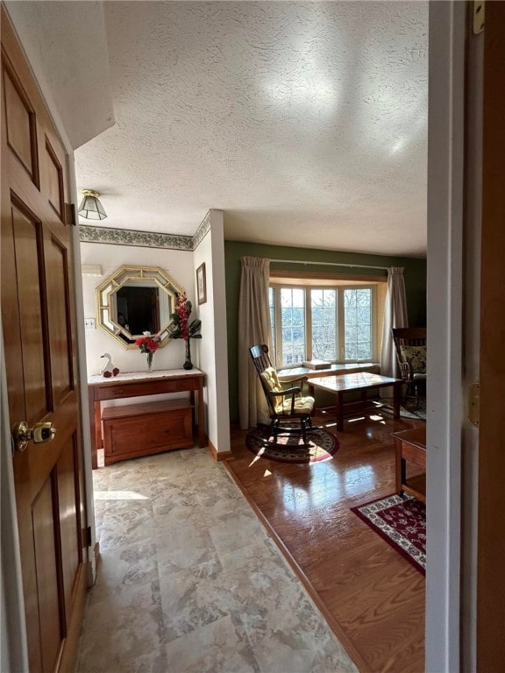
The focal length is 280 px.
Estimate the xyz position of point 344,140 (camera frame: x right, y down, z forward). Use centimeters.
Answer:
(53, -113, 159)

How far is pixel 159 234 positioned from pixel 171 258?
295mm

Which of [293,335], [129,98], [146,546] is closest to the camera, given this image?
[129,98]

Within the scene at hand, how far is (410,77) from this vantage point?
119 centimetres

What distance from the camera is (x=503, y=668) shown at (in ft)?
1.76

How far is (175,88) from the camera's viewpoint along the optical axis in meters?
1.21

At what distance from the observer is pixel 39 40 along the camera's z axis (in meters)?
0.87

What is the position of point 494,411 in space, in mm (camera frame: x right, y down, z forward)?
(459, 142, 522)

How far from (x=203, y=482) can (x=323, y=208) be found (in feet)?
8.74

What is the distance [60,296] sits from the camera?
1.10m

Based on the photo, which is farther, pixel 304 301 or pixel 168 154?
pixel 304 301

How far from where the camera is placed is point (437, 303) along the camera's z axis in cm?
62

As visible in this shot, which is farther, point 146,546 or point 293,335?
point 293,335

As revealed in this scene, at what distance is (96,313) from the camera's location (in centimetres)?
296

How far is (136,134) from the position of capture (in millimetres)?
1501

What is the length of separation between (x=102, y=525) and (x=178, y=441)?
3.39ft

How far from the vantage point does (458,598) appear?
0.59m

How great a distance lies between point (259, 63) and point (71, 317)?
1326 millimetres

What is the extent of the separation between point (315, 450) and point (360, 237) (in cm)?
269

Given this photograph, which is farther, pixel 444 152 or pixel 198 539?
pixel 198 539

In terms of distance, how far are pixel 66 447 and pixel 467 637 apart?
51.5 inches

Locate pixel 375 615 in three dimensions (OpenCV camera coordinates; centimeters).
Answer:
(55, 125, 124)

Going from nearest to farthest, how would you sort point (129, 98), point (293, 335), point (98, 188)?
point (129, 98), point (98, 188), point (293, 335)
